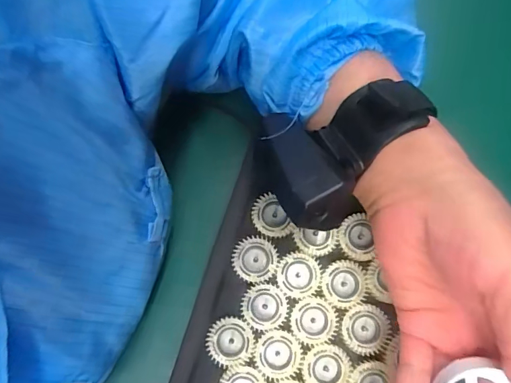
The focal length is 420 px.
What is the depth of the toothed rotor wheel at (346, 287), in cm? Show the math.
Edge pixels: (342, 259), (342, 308)
Real span ~ 3.2 cm
Span in the image = 308 - 259 = 49 px
Depth = focal length * real span / span in the image = 420 * 3.2 / 49 = 27.4 cm
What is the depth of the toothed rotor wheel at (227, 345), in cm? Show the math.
Edge pixels: (228, 317), (228, 367)
Real span ~ 3.3 cm
Span in the image = 367 - 317 = 50 px
Depth = focal length * real span / span in the image = 420 * 3.3 / 50 = 27.7 cm
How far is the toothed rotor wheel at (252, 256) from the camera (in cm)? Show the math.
Edge pixels: (231, 259), (278, 259)
Real span ~ 3.2 cm
Span in the image = 278 - 231 = 47 px
Depth = focal length * real span / span in the image = 420 * 3.2 / 47 = 28.6 cm
